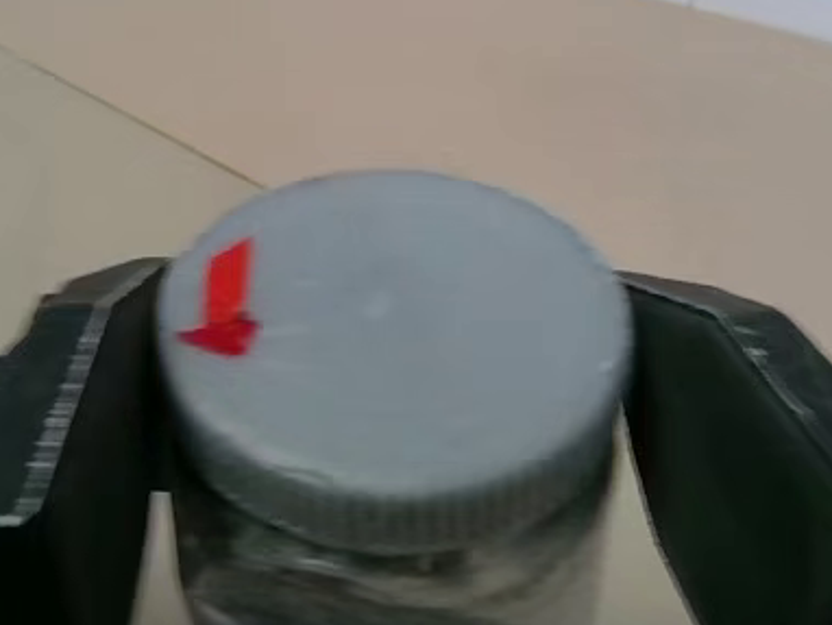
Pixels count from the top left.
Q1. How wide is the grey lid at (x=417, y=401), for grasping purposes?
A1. 4 centimetres

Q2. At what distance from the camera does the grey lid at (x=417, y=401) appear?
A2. 8 centimetres

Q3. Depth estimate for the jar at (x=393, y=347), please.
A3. 8 centimetres

